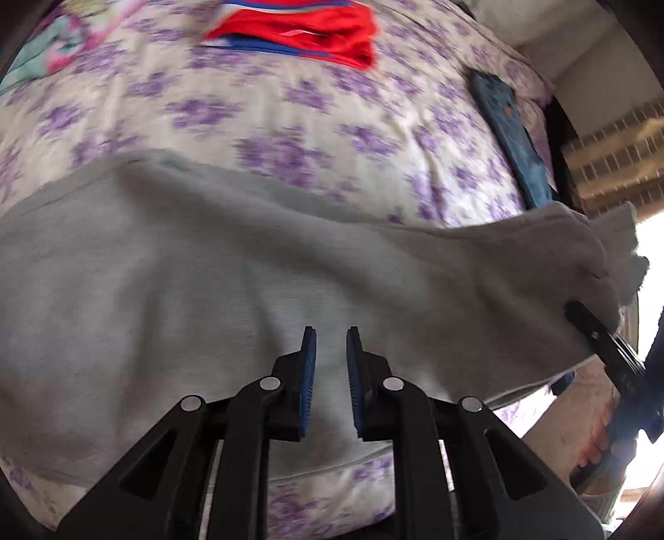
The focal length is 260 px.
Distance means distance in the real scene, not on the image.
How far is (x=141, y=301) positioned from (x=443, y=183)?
30.4cm

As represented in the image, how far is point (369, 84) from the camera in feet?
0.797

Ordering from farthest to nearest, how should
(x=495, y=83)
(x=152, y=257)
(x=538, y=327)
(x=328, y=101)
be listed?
(x=495, y=83) > (x=328, y=101) > (x=538, y=327) > (x=152, y=257)

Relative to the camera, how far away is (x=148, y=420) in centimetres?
10.6

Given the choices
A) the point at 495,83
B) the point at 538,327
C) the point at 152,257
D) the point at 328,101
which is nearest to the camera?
the point at 152,257

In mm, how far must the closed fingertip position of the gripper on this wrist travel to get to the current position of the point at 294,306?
42

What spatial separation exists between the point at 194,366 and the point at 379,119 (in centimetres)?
27.9

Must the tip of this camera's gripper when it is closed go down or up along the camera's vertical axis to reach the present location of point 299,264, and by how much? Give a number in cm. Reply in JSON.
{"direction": "up", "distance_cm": 4.0}

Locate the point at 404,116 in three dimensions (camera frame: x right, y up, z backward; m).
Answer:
(0.090, 0.189, -0.259)

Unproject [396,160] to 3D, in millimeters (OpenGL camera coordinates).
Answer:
(66, 111, -231)

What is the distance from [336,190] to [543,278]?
197 millimetres

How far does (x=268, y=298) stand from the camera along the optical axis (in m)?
0.159

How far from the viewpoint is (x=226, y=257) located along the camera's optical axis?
0.505 feet

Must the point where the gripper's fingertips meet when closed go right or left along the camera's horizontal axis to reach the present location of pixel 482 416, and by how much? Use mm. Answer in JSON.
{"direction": "right", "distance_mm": 46}

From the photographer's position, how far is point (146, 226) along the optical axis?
13.1cm

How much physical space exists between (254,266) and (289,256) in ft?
0.078

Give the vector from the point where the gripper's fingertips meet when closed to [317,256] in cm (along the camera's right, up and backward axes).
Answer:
(-0.8, 4.5, -3.8)

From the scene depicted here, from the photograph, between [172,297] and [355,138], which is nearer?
[172,297]

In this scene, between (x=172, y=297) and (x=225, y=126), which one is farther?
(x=225, y=126)

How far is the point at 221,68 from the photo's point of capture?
6.92 inches

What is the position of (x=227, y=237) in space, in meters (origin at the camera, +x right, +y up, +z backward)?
(-0.065, 0.022, -0.152)

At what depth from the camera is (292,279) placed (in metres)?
0.167

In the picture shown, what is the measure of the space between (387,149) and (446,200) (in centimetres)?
8.8

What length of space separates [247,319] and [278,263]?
0.041 metres

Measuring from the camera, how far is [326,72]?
22.2 cm

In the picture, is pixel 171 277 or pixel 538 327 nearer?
pixel 171 277

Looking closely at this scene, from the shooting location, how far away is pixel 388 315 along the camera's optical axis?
181mm
